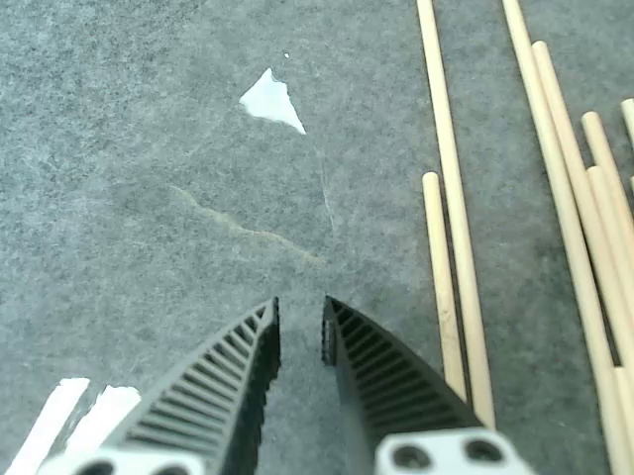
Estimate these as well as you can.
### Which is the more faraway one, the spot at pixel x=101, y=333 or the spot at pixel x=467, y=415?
the spot at pixel x=101, y=333

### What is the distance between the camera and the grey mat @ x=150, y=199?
16.3 cm

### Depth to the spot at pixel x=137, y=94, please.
17.5 cm

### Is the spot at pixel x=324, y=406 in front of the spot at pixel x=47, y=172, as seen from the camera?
yes

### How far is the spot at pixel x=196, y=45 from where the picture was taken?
18.0 cm

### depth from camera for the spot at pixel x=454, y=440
7.5 cm

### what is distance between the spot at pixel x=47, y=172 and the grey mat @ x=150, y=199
4.1 cm

